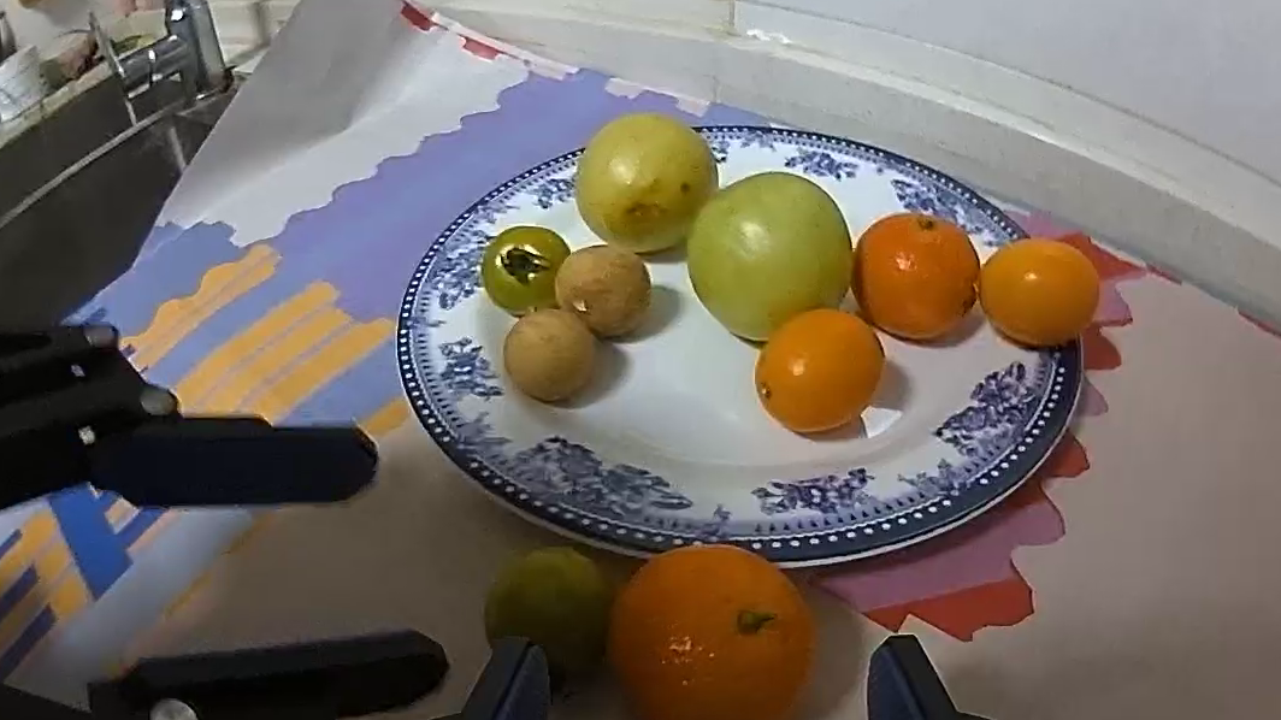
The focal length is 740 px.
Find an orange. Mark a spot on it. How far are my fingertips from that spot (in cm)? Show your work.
Where the fingertips would meet: at (714, 656), depth ≈ 12.9 cm
Orange: at (713, 642), depth ≈ 12.8 cm
Forward = object depth - fingertip depth = 12.8 - 12.9 = -0.1 cm
Right of the fingertips ≈ 0.0 cm
Down from the fingertips ≈ -0.3 cm
Total distance = √(forward² + right² + down²) = √((-0.1)² + 0.0² + (-0.3)²) = 0.3 cm
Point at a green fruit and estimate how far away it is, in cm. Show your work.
Location: (767, 251)
Opposite edges: (692, 287), (843, 218)
Size in pixels = √((843 - 692)² + (287 - 218)²) = 166 px
Real size ≈ 4.8 cm
Depth = focal length · real size / size in pixels = 740 · 4.8 / 166 = 21.4 cm
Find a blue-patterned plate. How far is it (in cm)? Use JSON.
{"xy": [667, 452], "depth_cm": 19.3}
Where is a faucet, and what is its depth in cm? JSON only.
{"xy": [192, 33], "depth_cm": 43.8}
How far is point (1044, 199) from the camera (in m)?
0.265
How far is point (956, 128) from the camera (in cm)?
27.0
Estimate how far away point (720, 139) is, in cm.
29.9
